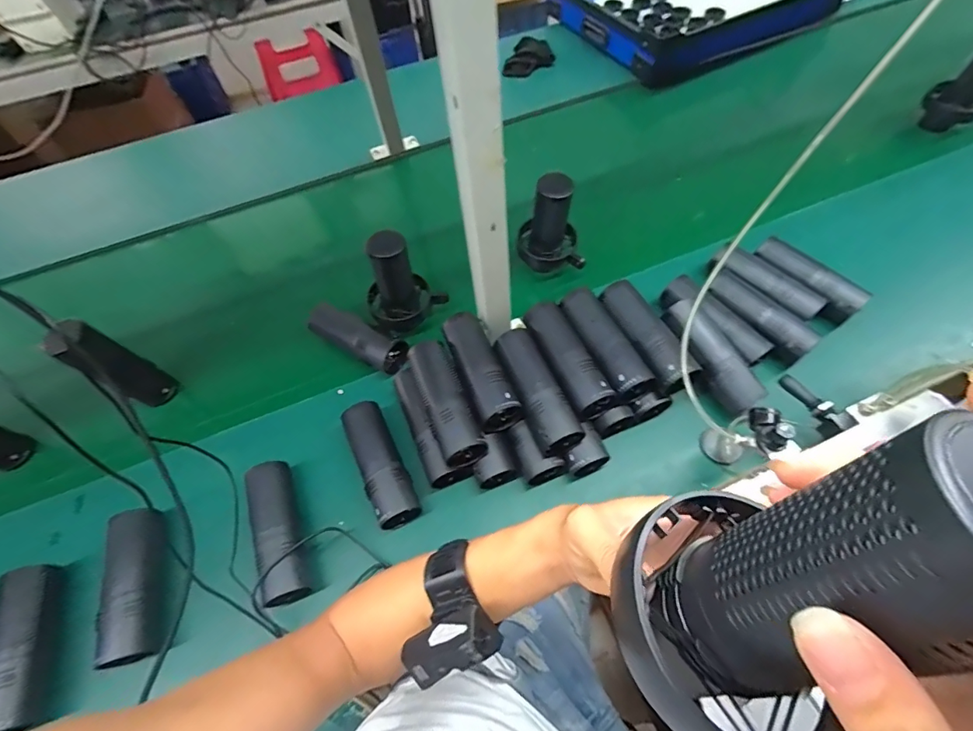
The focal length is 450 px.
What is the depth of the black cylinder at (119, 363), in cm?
60.9
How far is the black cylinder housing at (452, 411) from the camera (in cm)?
55.7
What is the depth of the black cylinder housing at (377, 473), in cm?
57.8
